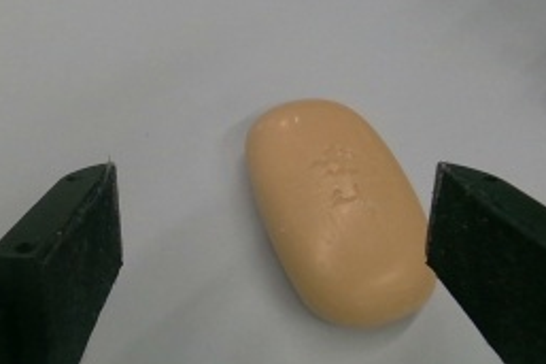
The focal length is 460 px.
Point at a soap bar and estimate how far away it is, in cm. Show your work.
Location: (338, 209)
Opposite edges: (292, 103), (389, 323)
Span in pixels = √((389 - 292)² + (323 - 103)²) = 240 px
Real span ≈ 8.7 cm
Distance = focal length × real span / span in pixels = 460 × 8.7 / 240 = 16.7 cm
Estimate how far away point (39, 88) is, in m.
0.206
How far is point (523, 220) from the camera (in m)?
0.075
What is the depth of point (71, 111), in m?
0.200
